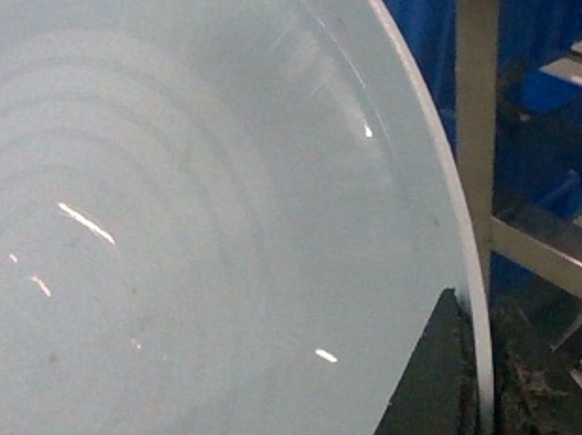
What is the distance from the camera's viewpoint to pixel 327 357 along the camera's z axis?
113 mm

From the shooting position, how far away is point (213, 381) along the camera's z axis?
0.126 meters

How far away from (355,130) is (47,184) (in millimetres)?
66

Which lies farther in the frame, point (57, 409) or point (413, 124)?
point (57, 409)

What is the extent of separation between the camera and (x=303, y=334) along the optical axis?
0.116 metres

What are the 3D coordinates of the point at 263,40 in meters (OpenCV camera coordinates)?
(-0.004, -0.028, 0.117)

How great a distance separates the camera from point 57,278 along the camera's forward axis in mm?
143

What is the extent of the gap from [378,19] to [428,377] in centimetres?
4.4

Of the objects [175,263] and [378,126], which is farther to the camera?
[175,263]

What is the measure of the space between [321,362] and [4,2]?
9.2 centimetres

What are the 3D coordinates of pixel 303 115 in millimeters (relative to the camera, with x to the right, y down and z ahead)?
(2, -15, 115)

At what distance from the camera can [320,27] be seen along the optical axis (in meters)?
0.108

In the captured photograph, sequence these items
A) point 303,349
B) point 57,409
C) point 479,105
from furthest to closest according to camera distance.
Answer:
1. point 479,105
2. point 57,409
3. point 303,349

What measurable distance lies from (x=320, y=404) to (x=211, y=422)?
21 mm

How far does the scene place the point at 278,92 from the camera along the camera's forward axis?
0.117 meters

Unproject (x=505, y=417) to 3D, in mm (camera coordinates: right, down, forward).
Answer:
(23, 21, 81)

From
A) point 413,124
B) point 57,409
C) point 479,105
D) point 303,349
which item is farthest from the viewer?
point 479,105

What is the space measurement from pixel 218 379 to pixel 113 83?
0.055m

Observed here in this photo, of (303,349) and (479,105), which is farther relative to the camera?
(479,105)

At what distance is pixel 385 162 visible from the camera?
0.336ft

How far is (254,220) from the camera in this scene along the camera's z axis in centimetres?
12.4

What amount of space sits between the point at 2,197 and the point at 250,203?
0.176 feet

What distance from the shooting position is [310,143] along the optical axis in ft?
0.376
